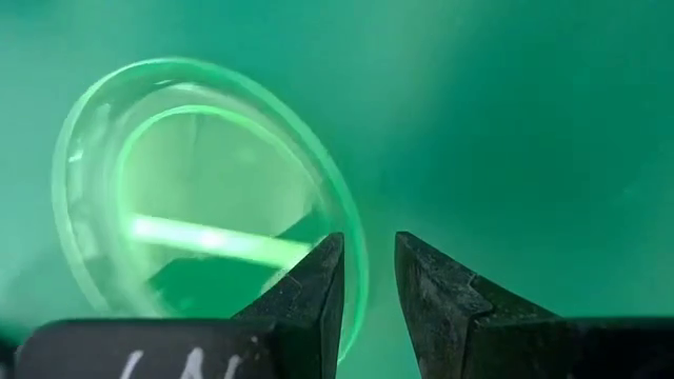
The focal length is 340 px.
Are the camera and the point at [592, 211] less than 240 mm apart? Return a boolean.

True

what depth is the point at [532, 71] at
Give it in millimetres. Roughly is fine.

106

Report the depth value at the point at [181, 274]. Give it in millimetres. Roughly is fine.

176

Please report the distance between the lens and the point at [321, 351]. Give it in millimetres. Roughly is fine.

62

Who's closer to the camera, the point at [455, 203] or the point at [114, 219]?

point at [455, 203]

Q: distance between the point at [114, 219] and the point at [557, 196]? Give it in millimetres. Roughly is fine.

206

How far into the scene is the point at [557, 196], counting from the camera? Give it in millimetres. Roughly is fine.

114

